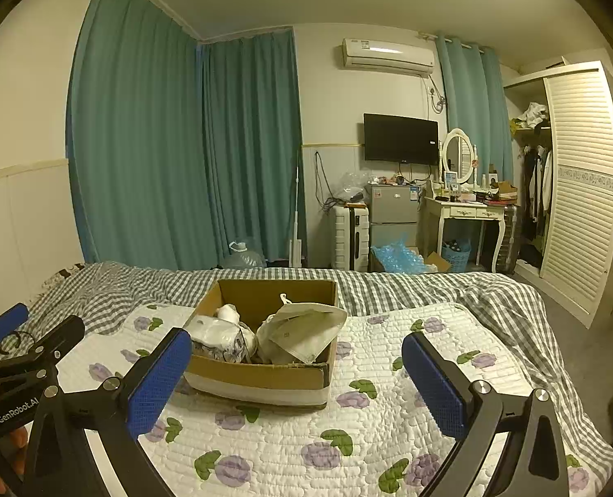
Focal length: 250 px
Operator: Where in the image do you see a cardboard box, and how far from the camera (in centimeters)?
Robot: (266,376), 27.4 cm
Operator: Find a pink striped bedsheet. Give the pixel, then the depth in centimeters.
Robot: no pink striped bedsheet visible
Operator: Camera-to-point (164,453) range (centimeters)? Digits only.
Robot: 21.1
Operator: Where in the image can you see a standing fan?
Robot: not in frame
